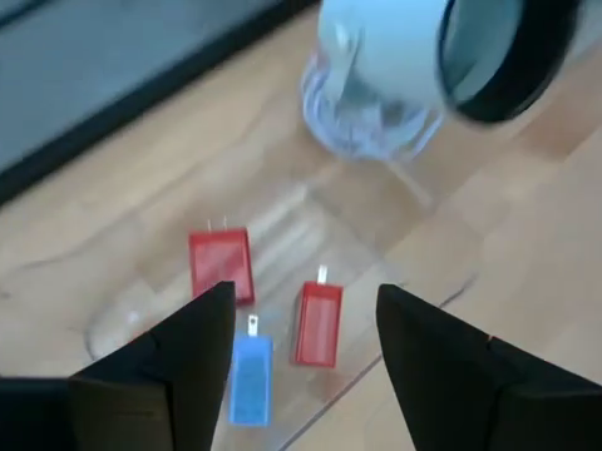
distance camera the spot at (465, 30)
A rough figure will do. 31cm
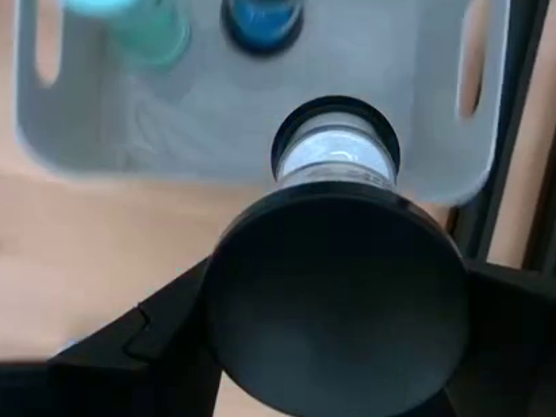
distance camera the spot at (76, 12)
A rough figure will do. 20cm
